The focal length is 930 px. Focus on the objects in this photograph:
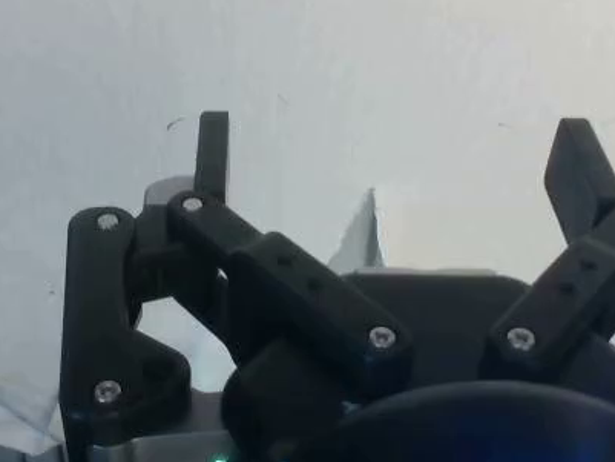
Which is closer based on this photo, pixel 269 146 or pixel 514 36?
pixel 514 36

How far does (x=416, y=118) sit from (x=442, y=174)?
5.4 centimetres

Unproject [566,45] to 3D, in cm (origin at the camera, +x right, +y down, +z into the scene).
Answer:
(16.5, -11.8, 60.9)

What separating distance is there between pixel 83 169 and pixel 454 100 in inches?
10.76

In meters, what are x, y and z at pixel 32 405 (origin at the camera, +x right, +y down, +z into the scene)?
(-0.269, 0.171, 0.901)

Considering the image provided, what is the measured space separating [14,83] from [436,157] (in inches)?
11.77

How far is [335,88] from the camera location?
63.4 centimetres

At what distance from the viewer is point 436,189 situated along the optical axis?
0.695m

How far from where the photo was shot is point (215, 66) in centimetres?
62.4

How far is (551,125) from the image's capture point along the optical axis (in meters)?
0.653

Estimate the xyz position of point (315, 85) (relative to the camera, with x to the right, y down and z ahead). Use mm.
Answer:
(5, -98, 633)

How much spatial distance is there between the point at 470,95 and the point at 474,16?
0.061 metres

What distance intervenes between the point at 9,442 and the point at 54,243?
1.035 ft

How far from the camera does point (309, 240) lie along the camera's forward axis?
0.732 metres

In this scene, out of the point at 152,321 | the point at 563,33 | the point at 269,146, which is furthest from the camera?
the point at 152,321

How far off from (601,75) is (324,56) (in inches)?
7.15

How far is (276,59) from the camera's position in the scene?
0.619 meters

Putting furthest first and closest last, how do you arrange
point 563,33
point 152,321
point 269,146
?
point 152,321
point 269,146
point 563,33

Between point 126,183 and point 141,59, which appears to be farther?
point 126,183

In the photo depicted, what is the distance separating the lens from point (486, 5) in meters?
0.590

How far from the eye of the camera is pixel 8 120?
2.159 ft

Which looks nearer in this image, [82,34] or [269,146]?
[82,34]

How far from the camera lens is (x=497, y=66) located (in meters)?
0.621
